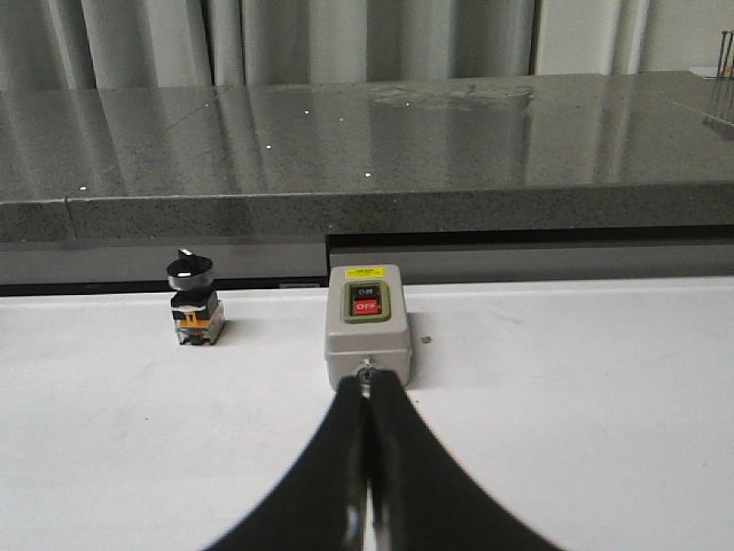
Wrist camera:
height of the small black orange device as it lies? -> 6.9 cm.
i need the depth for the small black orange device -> 43.7 cm.
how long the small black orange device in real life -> 7.2 cm.
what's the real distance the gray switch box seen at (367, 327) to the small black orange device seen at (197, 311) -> 14.3 cm.
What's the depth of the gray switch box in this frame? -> 38.0 cm.
